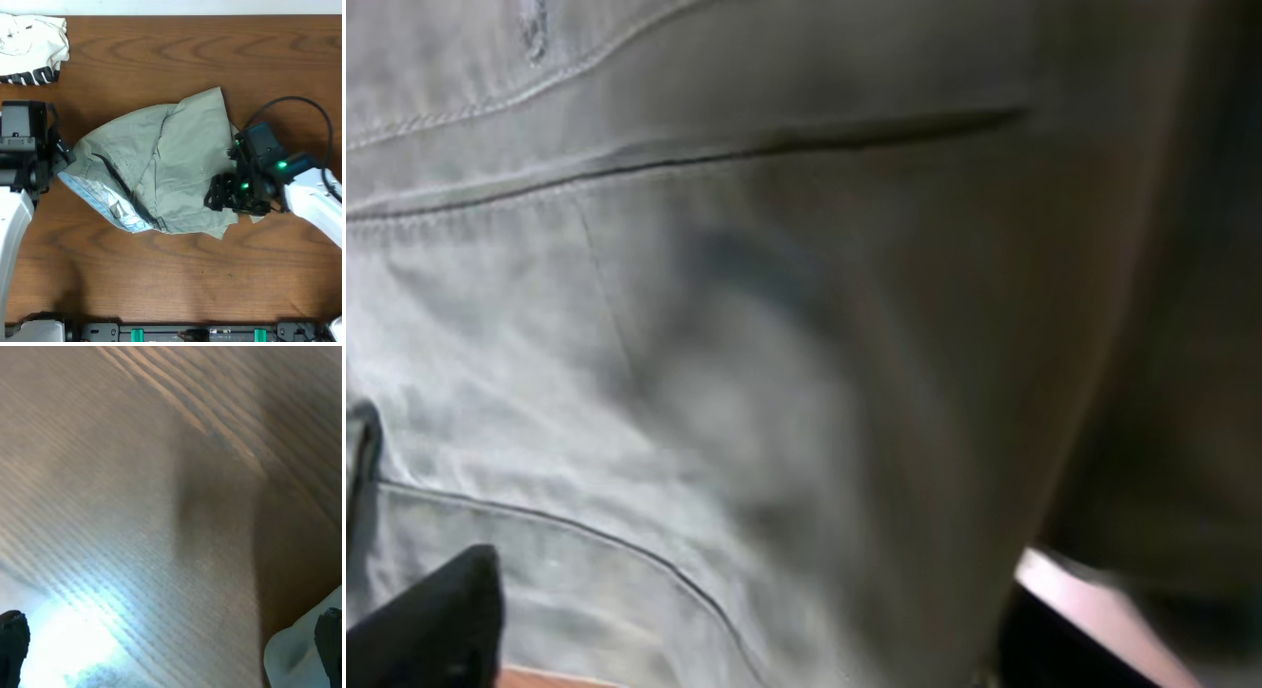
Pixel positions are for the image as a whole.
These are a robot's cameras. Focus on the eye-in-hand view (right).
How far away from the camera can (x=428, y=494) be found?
0.150m

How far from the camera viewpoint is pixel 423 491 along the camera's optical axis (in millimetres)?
150

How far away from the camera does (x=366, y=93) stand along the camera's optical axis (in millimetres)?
116

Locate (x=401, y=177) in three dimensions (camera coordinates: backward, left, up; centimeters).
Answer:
(-11.7, 7.3, 3.1)

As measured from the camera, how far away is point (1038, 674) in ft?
0.275

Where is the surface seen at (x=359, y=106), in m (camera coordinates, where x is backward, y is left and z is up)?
(-0.117, 0.082, 0.044)

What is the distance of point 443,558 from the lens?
144 millimetres

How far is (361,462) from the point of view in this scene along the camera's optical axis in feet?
0.512

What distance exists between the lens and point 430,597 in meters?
0.077

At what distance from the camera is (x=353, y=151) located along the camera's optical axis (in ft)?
0.396

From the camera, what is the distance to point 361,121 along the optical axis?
0.386ft
